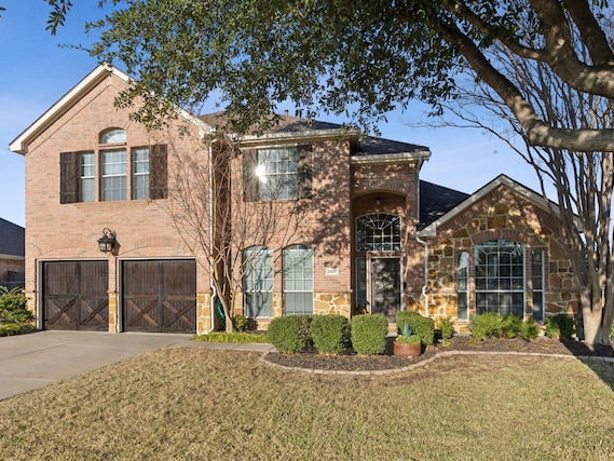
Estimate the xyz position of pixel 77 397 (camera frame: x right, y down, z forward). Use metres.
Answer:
(-3.51, 2.55, 6.47)

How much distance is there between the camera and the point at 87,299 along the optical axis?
13.4 metres

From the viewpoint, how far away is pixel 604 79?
3.83 m

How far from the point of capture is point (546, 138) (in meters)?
4.08

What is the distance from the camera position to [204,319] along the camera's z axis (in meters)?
12.4

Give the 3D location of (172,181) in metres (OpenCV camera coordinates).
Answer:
(-4.03, -1.45, 12.70)

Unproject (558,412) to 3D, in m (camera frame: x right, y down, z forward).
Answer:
(3.41, 2.48, 5.85)

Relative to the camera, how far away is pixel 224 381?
24.2ft

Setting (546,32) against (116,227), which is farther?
(116,227)

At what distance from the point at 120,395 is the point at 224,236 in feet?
21.1

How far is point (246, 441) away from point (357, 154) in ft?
32.2

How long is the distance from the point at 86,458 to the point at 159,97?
248 inches

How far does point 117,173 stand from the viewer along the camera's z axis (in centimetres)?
1332

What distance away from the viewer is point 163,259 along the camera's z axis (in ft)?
42.4

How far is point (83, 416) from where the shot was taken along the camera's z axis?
18.7 feet

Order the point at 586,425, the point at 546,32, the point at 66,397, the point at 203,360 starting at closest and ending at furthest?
the point at 546,32 → the point at 586,425 → the point at 66,397 → the point at 203,360

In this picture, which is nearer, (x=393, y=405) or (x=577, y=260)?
(x=393, y=405)

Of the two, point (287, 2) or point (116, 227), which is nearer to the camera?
point (287, 2)

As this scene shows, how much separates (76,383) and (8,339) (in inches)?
252

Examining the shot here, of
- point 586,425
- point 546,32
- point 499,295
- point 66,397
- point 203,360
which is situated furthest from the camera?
point 499,295

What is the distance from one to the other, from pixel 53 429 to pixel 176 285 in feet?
25.2

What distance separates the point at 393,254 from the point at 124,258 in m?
8.53

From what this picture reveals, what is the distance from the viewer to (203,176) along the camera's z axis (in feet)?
41.0
